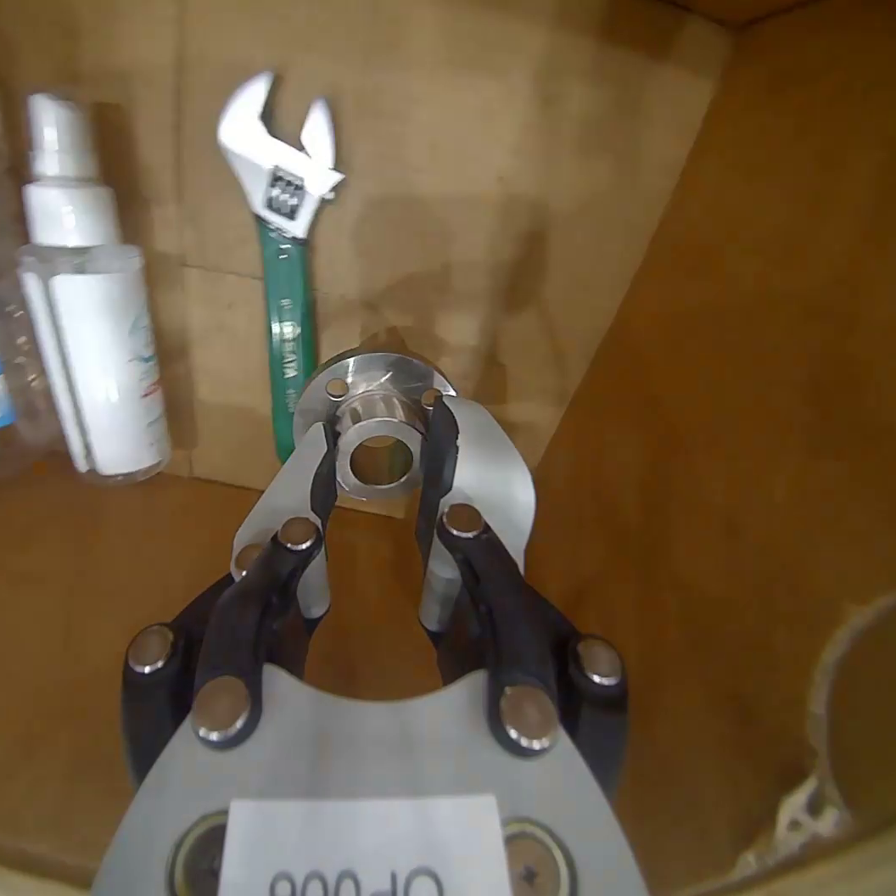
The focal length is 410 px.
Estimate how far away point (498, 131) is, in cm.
13.1
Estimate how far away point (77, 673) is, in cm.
13.4
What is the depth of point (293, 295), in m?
0.154
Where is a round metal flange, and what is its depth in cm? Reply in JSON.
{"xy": [378, 418], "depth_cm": 11.5}
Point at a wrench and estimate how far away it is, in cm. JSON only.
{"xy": [284, 182], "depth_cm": 13.4}
